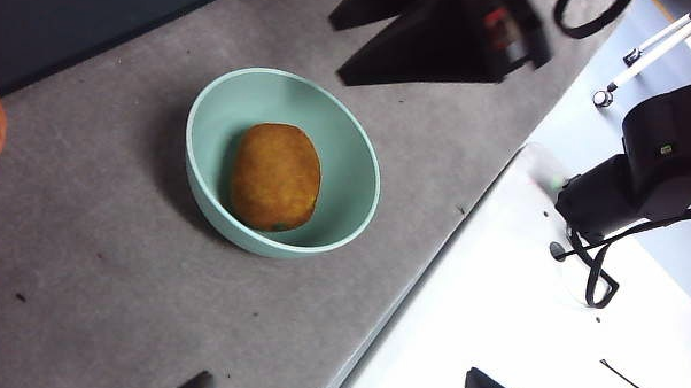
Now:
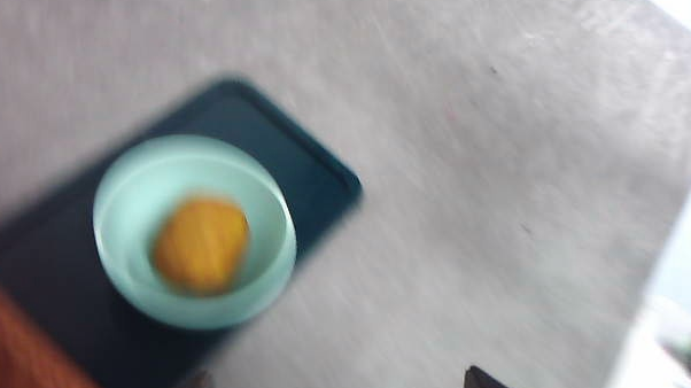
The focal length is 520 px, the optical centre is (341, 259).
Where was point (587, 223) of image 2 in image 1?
hidden
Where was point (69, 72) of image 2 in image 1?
out of view
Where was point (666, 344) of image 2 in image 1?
[538, 179]
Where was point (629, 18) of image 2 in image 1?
out of view
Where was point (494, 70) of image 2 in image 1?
out of view
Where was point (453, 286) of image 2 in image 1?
hidden
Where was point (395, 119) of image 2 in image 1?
out of view
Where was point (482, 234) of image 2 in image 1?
hidden
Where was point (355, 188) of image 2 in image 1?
out of view
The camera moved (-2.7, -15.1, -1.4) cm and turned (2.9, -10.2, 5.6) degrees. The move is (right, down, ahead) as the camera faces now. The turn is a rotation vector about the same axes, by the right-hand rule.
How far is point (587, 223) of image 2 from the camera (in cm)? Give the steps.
Same point in image 1: hidden, so can't triangulate
Estimated depth ~ 51.8 cm
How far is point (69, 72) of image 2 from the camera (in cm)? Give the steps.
Same point in image 1: out of view, so can't triangulate
Estimated depth ~ 42.7 cm
